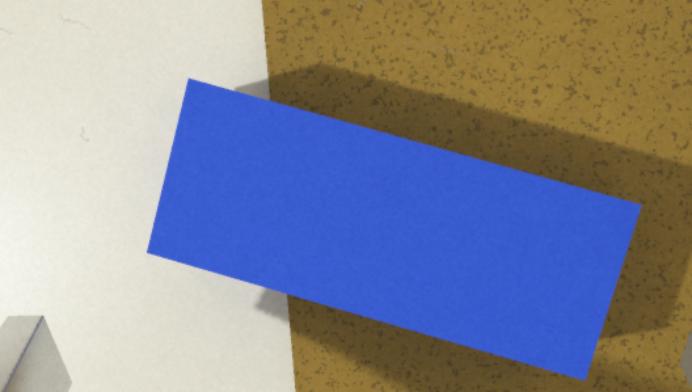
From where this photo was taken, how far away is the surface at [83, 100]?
Roughly 6.0 in.

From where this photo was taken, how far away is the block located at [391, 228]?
Roughly 4.8 in.

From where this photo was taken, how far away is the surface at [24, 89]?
Roughly 6.1 in.

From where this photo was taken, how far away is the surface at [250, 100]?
Roughly 4.9 in.

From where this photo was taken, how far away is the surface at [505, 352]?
Roughly 4.8 in.

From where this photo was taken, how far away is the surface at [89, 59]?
Roughly 6.0 in.

